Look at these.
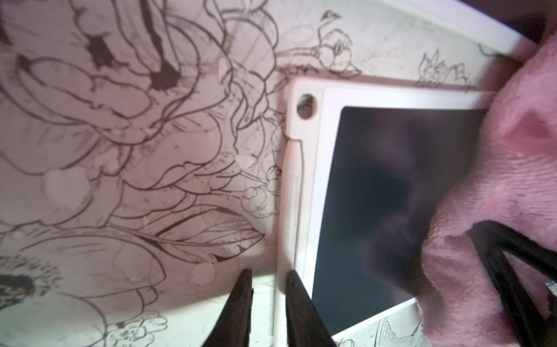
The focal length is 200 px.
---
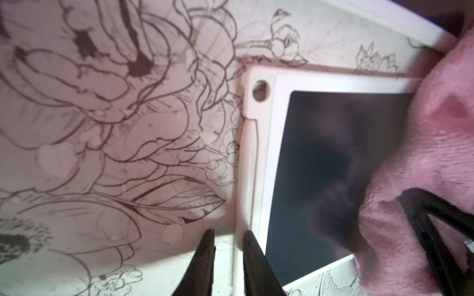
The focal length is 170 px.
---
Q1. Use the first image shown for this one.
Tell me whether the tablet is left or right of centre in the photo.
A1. right

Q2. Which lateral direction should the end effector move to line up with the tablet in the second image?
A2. right

